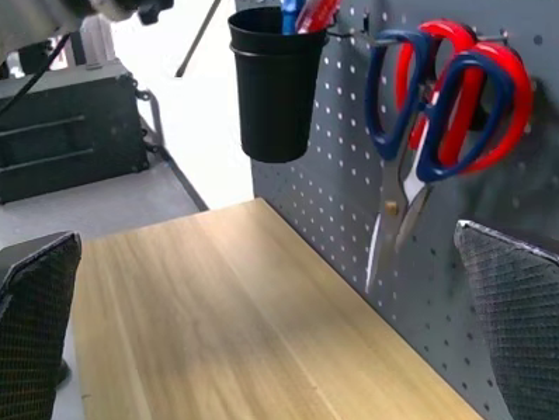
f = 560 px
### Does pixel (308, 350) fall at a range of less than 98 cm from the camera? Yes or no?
Yes

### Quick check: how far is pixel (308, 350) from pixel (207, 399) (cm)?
10.4

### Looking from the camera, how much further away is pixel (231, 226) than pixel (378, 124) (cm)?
32.4

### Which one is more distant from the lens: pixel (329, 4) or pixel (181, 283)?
pixel (181, 283)

